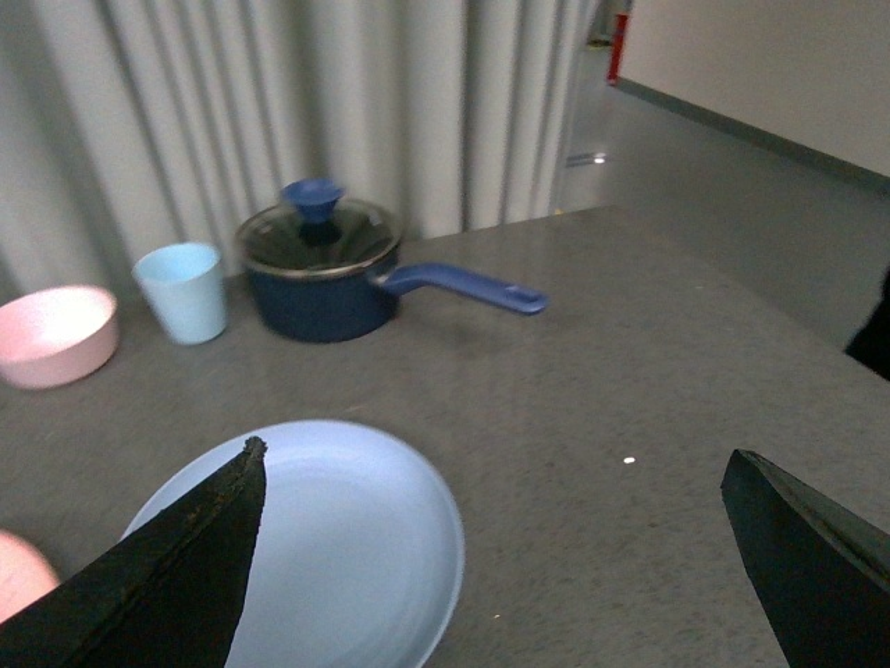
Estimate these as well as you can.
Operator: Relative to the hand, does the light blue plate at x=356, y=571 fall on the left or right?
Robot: Looks like left.
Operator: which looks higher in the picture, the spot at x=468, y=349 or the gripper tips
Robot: The spot at x=468, y=349 is higher in the picture.
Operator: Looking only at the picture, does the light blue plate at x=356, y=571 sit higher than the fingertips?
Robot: No.
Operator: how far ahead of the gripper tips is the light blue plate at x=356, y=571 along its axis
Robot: 16.2 centimetres or so.
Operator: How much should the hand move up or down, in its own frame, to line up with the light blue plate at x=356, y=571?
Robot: It's 24.3 centimetres down in the gripper's frame.
